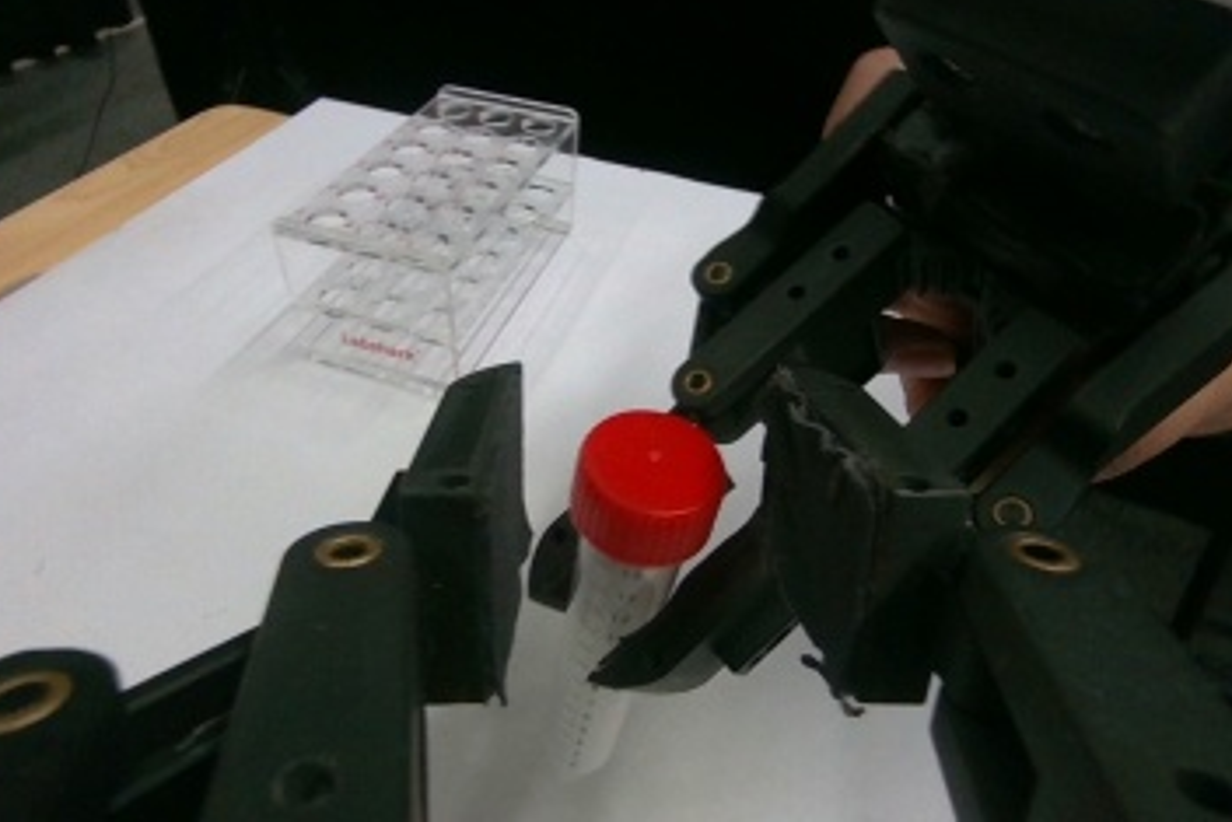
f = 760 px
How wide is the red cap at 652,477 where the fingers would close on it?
roughly 21 millimetres
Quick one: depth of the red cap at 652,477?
roughly 111 millimetres
